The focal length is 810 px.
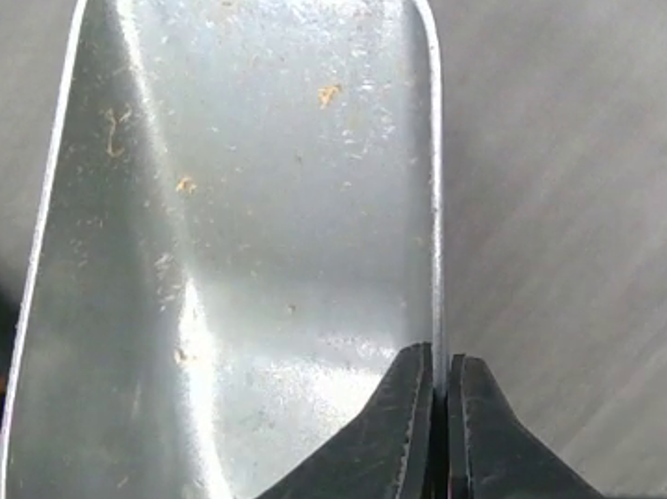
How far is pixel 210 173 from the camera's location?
0.502ft

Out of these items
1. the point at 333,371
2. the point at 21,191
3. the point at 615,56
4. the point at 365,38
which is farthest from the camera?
the point at 21,191

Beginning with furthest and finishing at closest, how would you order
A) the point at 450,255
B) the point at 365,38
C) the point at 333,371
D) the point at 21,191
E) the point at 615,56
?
the point at 21,191 > the point at 450,255 > the point at 615,56 > the point at 333,371 > the point at 365,38

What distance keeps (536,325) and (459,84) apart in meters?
0.08

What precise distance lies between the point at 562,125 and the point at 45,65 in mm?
202

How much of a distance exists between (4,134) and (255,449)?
0.22 metres

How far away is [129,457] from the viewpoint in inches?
6.40

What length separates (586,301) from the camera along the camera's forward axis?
0.23 metres

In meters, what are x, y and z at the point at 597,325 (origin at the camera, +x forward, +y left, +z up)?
(0.226, -0.077, -0.022)

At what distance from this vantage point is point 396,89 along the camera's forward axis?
13.6 centimetres

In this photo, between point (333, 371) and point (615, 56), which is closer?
point (333, 371)

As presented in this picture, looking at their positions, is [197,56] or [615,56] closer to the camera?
[197,56]

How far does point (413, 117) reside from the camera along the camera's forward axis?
0.14m

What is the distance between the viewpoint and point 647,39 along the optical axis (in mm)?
222

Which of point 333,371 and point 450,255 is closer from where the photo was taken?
point 333,371

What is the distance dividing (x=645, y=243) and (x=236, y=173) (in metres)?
0.13

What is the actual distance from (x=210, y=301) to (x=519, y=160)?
0.11 m

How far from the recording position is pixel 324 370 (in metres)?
0.17

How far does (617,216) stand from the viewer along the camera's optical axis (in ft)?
0.74

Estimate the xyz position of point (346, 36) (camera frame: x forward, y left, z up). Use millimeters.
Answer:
(133, -3, 34)

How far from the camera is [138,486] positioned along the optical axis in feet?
0.54

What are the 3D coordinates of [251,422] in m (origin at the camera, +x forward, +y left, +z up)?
(0.169, 0.016, -0.036)

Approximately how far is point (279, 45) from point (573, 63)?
127 mm
